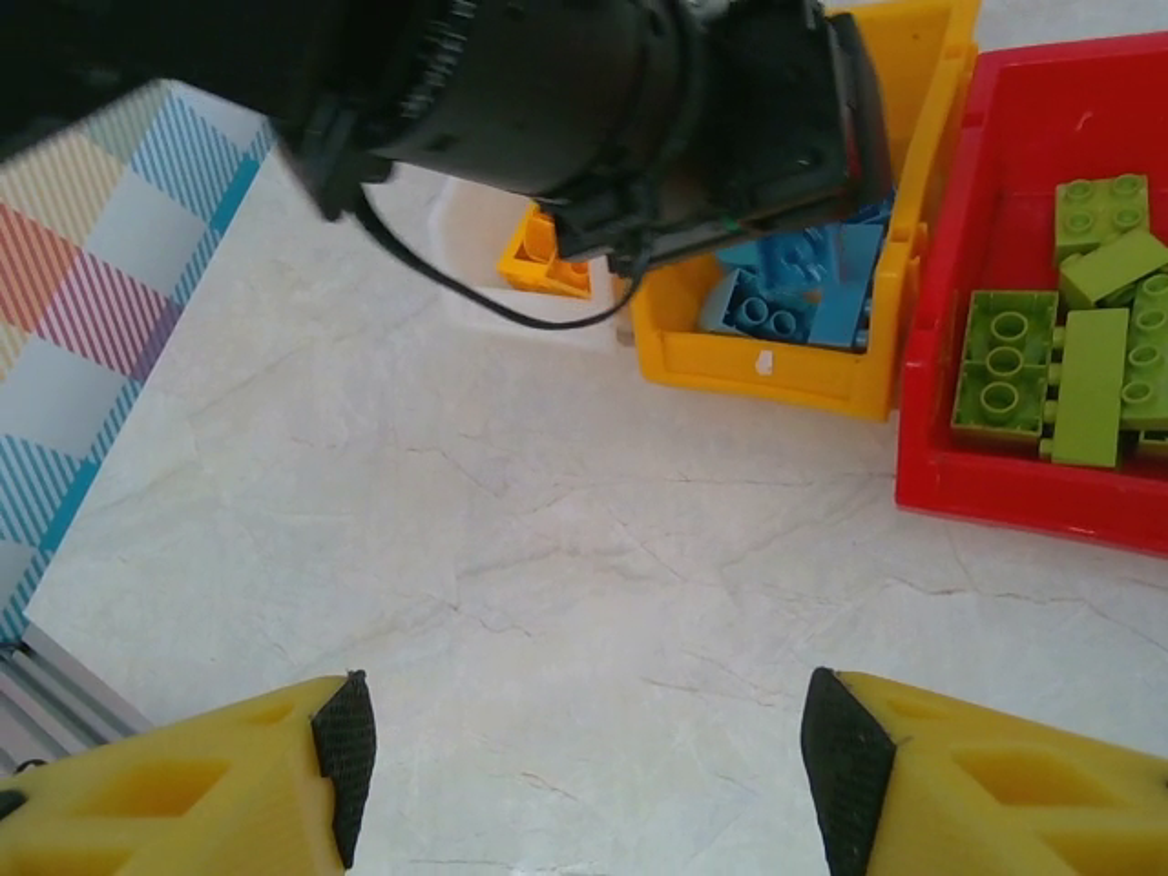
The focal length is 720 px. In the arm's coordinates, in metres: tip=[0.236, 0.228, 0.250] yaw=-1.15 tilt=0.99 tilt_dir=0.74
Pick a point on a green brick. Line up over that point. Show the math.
Green brick: at (1097, 210)
Where the gripper would land: (845, 762)
Offset right in the picture ≈ 0.139 m
Offset up in the picture ≈ 0.206 m
Picture right, in the arm's axes = (cos(yaw), sin(yaw)) = (cos(-1.15), sin(-1.15)) = (0.408, -0.913)
Picture up, in the arm's axes = (-sin(yaw), cos(yaw)) = (0.913, 0.408)
Move = offset right × picture right + offset up × picture up = 0.139 × (0.408, -0.913) + 0.206 × (0.913, 0.408) = (0.245, -0.043) m
Goal = tip + move = (0.236, 0.228) + (0.245, -0.043) = (0.481, 0.185) m
Length of the move = √(0.245² + (-0.043)²) = 0.249 m
Already lined up (within 0.02 m)? 0.249 ≥ 0.02, so no
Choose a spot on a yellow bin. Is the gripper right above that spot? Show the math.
Yellow bin: at (922, 46)
Where the gripper would land: (845, 762)
Offset right in the picture ≈ 0.091 m
Offset up in the picture ≈ 0.286 m
Picture right, in the arm's axes = (cos(yaw), sin(yaw)) = (cos(-1.15), sin(-1.15)) = (0.408, -0.913)
Picture up, in the arm's axes = (-sin(yaw), cos(yaw)) = (0.913, 0.408)
Move = offset right × picture right + offset up × picture up = 0.091 × (0.408, -0.913) + 0.286 × (0.913, 0.408) = (0.298, 0.034) m
Goal = tip + move = (0.236, 0.228) + (0.298, 0.034) = (0.534, 0.262) m
Length of the move = √(0.298² + 0.034²) = 0.300 m
Lined up (within 0.02 m)? 0.300 ≥ 0.02, so no
